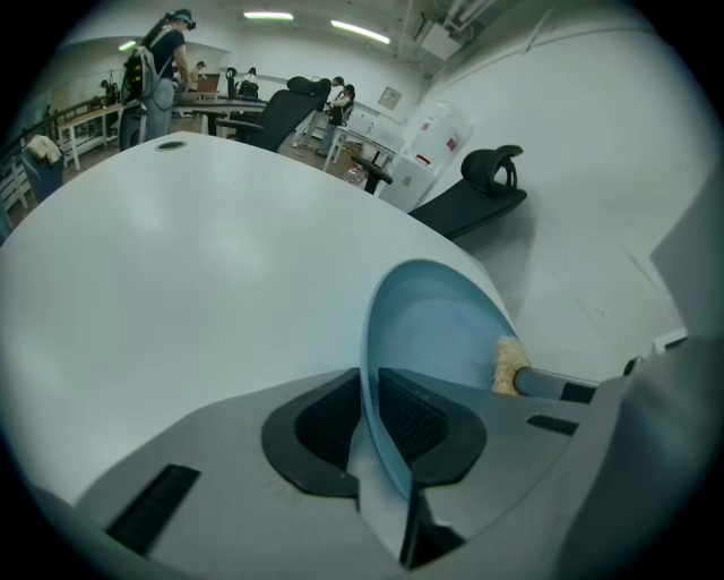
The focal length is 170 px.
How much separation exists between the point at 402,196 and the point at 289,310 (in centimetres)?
125.2

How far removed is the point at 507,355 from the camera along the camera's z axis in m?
0.143

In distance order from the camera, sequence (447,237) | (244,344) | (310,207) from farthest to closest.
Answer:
(447,237), (310,207), (244,344)

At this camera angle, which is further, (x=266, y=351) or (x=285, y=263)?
(x=285, y=263)

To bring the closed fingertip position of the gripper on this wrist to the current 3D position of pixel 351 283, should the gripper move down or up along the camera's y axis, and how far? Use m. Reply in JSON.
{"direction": "up", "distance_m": 0.058}

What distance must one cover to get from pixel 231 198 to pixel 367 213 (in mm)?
195

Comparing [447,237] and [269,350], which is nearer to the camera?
[269,350]

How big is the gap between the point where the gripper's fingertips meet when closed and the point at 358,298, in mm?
66

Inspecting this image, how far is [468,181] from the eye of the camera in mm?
547

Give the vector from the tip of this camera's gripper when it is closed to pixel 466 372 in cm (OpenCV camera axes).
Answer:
(9.4, 3.3, 4.1)

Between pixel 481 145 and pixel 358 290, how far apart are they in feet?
3.658

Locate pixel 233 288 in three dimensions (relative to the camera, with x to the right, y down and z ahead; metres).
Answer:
(-0.098, 0.000, 0.107)

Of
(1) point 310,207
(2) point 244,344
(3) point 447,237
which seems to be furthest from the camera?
(3) point 447,237

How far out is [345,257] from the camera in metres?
0.182

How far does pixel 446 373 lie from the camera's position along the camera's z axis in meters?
0.143

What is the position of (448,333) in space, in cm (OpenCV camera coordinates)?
(8.4, 4.7, 16.4)

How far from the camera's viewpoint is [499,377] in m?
0.133

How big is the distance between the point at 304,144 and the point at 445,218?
421.3cm

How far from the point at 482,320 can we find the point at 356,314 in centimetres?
16.2

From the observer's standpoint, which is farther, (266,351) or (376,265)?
(376,265)

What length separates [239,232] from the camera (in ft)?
0.443

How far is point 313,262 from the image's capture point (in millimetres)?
158

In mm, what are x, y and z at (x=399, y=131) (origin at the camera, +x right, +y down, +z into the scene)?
(843, -4032, 3474)

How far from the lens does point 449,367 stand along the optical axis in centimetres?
14.7

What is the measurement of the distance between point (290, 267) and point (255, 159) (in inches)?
10.33

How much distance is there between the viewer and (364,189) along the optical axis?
0.857 meters

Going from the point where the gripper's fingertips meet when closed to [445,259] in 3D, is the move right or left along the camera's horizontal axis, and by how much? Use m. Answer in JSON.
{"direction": "right", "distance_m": 0.140}
